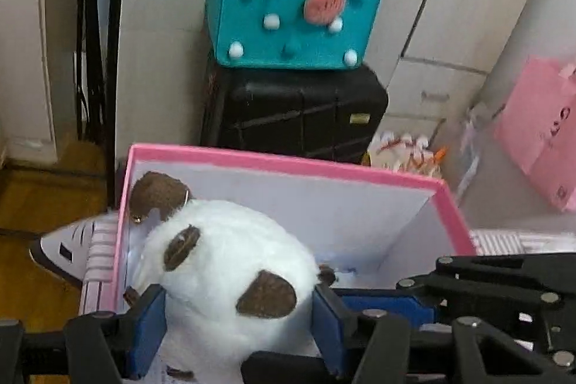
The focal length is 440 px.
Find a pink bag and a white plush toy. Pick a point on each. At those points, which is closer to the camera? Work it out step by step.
Pink bag: pixel (559, 137), depth ≈ 80.2 cm
White plush toy: pixel (225, 283), depth ≈ 14.3 cm
Depths: 14.3 < 80.2
Answer: white plush toy
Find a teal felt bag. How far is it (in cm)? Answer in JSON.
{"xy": [292, 8], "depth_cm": 69.6}
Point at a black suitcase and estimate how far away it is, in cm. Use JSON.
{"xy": [295, 110], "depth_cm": 80.4}
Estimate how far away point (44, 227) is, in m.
1.07
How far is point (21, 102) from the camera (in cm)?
105.4
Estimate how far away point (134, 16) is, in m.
0.83
